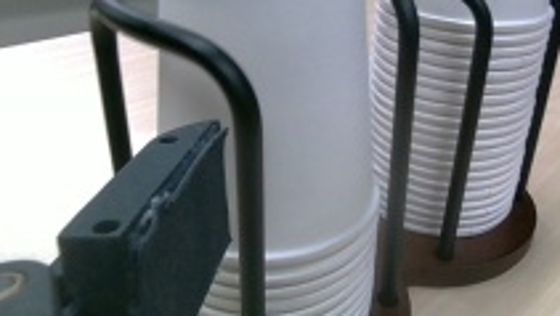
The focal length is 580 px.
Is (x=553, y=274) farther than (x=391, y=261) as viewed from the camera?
Yes

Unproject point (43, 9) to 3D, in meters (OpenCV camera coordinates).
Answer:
(-0.625, -0.402, 1.627)

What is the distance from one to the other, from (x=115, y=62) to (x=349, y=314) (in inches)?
4.25

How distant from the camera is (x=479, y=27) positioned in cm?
18.8

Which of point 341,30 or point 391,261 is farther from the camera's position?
point 391,261

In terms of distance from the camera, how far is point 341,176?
0.168 meters

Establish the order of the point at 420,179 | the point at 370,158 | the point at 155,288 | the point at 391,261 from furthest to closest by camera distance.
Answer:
the point at 420,179 > the point at 391,261 > the point at 370,158 > the point at 155,288

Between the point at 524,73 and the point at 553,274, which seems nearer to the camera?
the point at 524,73

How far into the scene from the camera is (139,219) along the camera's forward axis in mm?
74

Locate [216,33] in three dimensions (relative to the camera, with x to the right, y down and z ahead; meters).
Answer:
(-0.015, -0.031, 0.144)

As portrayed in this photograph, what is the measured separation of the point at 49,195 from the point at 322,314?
7.12 inches

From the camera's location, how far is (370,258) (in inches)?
7.58

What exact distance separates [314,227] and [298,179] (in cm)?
1.7

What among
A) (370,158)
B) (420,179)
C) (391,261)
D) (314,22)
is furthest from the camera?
(420,179)

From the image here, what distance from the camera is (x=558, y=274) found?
0.812 ft

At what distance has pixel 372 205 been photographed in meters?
0.187

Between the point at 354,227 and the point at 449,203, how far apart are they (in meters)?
0.068

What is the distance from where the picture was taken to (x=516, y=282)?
244 mm

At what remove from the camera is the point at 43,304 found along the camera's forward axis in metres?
0.066

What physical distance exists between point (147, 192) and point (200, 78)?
0.267 feet

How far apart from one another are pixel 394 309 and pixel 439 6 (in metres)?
0.116

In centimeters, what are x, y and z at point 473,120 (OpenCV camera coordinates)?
(7.2, -1.4, 20.7)

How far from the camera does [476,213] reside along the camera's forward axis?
0.248m
